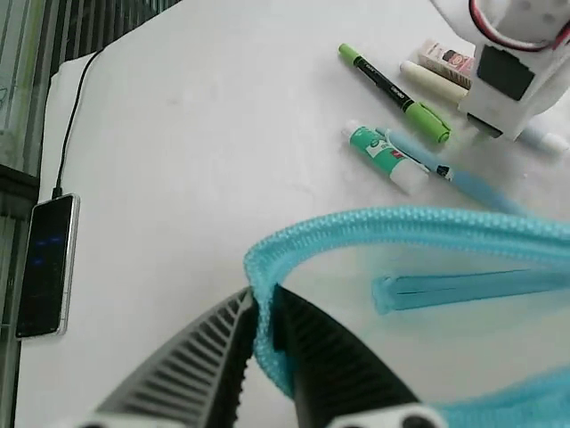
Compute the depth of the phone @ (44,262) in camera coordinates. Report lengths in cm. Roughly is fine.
About 36 centimetres.

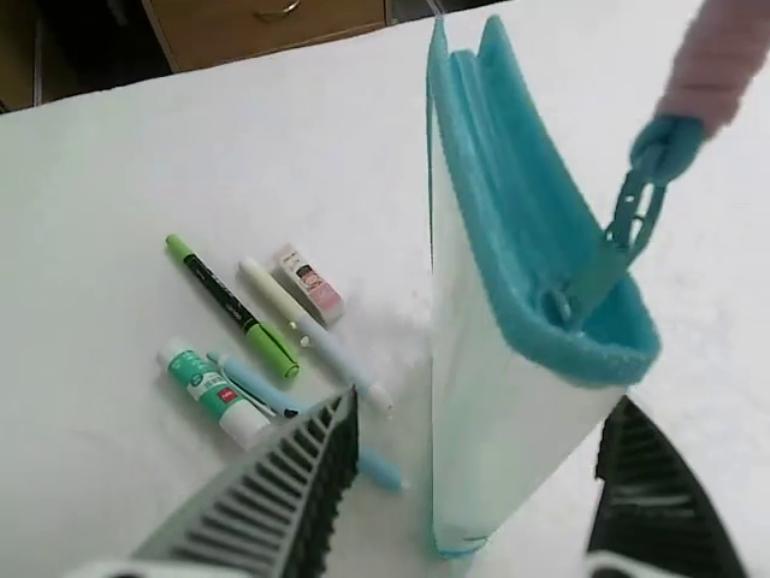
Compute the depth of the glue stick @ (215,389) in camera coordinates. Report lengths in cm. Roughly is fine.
About 28 centimetres.

